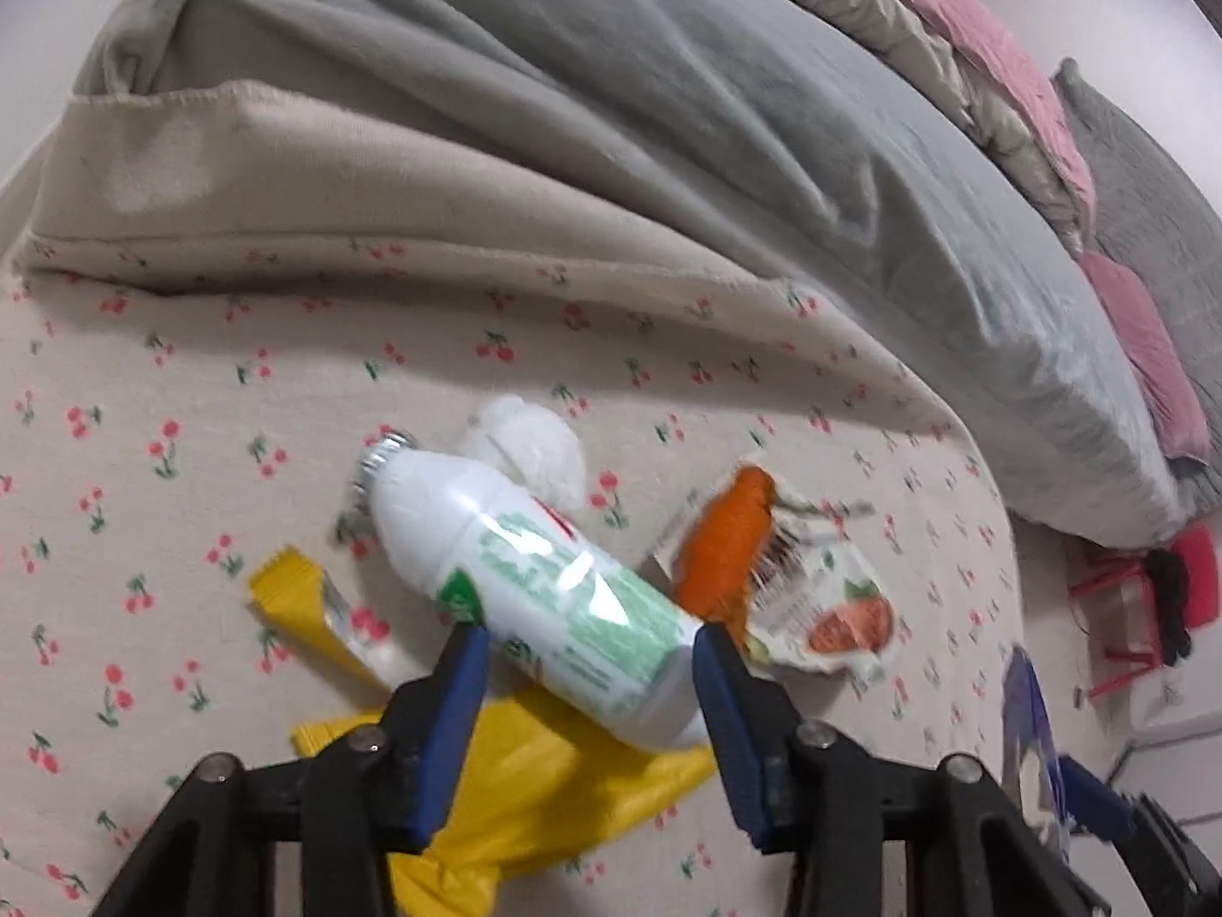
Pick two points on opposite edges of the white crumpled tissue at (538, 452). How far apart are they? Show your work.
Actual span: about 4.2 cm
Endpoints: (474, 413), (590, 483)
Apparent span = sqrt((590 - 474)^2 + (483 - 413)^2) = 135 px
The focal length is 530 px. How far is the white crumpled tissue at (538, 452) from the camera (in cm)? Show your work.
Depth = focal length * actual span / apparent span = 530 * 4.2 / 135 = 16.5 cm
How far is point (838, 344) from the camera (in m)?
0.20
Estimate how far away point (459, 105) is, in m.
0.12
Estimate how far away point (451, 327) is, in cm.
17.7
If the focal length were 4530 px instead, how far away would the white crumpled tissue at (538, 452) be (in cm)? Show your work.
Depth = focal length * actual span / apparent span = 4530 * 4.2 / 135 = 140.9 cm
